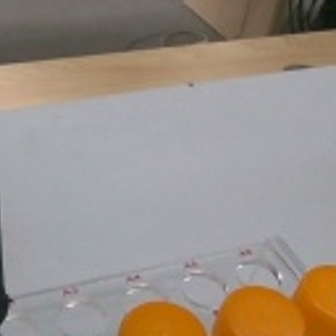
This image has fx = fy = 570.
**The point at x=50, y=22 nearer to the lens than the point at x=282, y=137?**
no

**Not the pixel distance, the real one: how far is the point at x=282, y=137 from the point at x=182, y=32?**
183.2 centimetres or so.

**I'd like to know the distance between the point at x=50, y=22 and the point at x=334, y=274.**
Around 207.7 centimetres.

**Please compare the point at x=80, y=40 and the point at x=334, y=274 and say which is nearer to the camera.**
The point at x=334, y=274 is closer to the camera.

